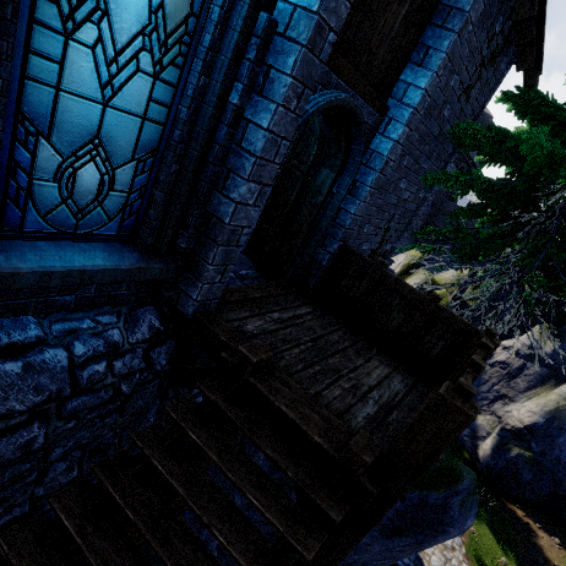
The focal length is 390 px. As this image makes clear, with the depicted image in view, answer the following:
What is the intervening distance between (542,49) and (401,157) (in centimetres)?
419

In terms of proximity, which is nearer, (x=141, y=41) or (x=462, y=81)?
(x=141, y=41)

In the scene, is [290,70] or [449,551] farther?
[449,551]

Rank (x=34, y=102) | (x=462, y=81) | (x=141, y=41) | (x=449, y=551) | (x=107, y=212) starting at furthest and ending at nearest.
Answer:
(x=449, y=551) → (x=462, y=81) → (x=107, y=212) → (x=141, y=41) → (x=34, y=102)

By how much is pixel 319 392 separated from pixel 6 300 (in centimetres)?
321

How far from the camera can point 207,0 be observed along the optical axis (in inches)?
129

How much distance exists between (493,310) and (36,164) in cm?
810

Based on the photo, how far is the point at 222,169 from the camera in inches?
163

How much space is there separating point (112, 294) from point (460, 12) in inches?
227

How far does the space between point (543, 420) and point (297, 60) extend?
22794 mm

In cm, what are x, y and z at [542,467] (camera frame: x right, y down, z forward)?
(1306, 938, 1920)

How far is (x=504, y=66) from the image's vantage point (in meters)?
9.55

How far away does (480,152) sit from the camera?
337 inches

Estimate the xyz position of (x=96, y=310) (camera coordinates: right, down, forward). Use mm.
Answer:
(-1908, 300, 3936)

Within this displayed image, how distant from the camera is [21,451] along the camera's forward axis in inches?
127

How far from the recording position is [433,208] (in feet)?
122

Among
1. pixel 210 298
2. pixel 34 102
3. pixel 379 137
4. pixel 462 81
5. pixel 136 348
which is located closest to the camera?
pixel 34 102

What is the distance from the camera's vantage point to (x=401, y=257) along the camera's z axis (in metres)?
14.3

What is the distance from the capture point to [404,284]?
639cm

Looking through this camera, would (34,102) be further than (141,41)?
No

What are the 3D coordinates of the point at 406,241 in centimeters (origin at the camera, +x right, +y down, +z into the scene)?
(1107, -345, 3634)

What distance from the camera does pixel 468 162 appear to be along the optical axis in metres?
37.5

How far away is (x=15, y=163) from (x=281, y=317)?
376 cm
